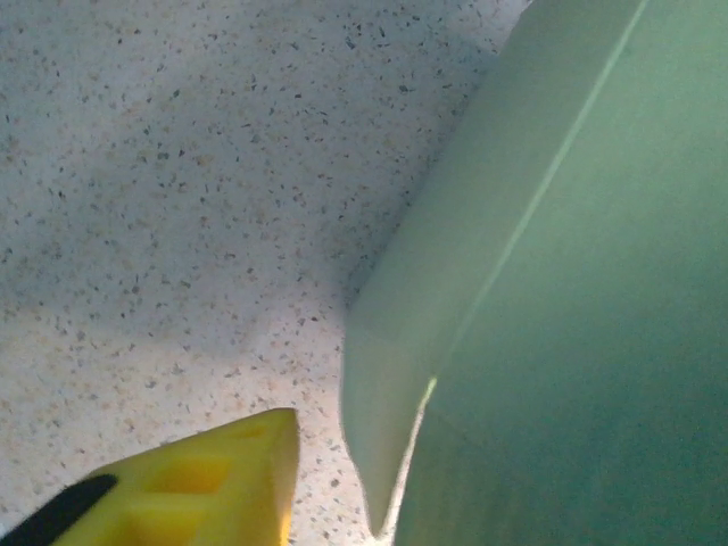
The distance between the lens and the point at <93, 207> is 18.7 cm.
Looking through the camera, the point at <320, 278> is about 19.8 cm away.
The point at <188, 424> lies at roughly 18.9 cm from the camera.
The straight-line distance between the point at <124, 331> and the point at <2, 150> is 9.0 cm.
